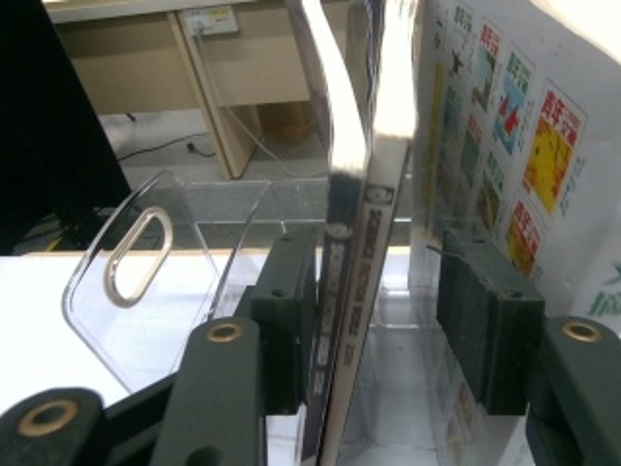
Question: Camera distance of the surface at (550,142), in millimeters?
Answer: The distance from the camera to the surface at (550,142) is 107 millimeters.

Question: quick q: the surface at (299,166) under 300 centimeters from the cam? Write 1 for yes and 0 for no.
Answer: 1

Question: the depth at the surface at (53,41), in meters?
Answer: From where the picture was taken, the surface at (53,41) is about 1.16 meters away.

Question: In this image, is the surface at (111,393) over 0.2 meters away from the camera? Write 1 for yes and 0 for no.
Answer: 1

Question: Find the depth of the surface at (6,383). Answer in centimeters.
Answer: The surface at (6,383) has a depth from the camera of 38 centimeters.

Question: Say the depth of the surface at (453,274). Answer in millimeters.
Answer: The distance between the lens and the surface at (453,274) is 92 millimeters.

